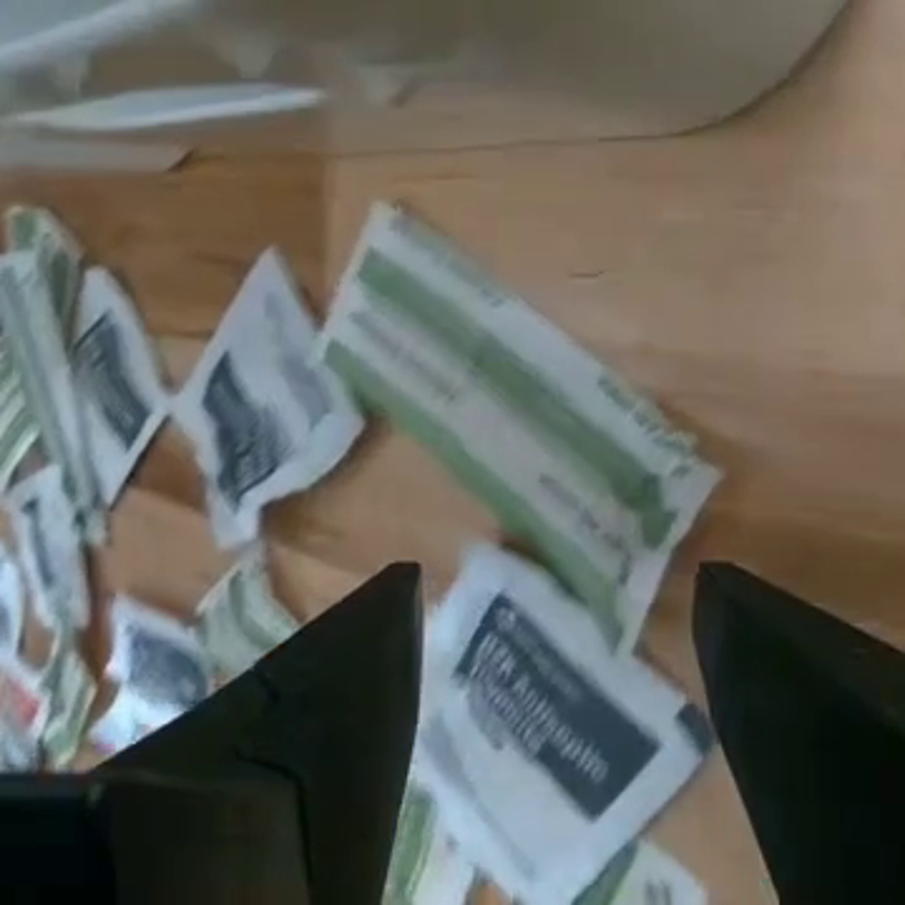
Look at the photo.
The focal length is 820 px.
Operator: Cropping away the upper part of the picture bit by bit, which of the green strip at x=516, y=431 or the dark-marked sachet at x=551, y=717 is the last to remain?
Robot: The dark-marked sachet
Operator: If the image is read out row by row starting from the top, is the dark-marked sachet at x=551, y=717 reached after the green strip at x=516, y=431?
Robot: Yes
